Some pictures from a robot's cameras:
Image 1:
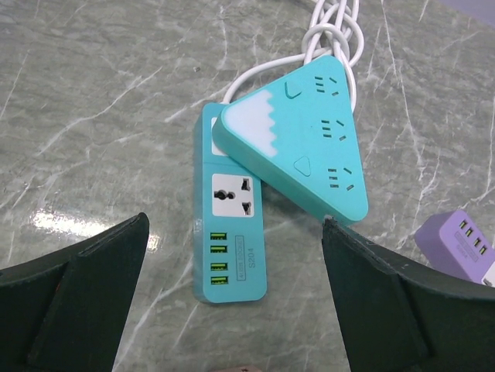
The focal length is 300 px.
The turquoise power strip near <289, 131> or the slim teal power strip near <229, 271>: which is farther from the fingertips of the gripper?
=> The turquoise power strip.
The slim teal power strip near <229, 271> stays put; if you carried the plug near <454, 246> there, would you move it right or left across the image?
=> Left.
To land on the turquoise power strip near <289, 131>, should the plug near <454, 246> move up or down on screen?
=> Up.
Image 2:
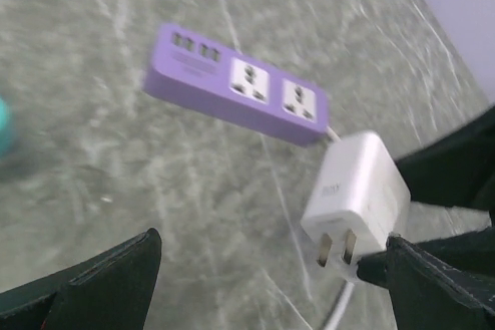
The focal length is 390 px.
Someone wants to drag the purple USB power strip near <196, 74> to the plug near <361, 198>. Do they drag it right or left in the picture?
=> Right.
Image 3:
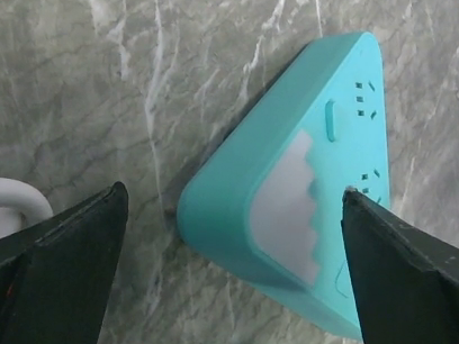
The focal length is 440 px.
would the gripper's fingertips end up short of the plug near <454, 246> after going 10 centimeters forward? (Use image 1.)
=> No.
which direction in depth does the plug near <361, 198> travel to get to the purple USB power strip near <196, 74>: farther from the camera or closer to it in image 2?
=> Farther.
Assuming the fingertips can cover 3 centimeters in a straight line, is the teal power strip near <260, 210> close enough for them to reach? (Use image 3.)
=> Yes.
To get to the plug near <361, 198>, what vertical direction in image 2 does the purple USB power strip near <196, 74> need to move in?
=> Down.
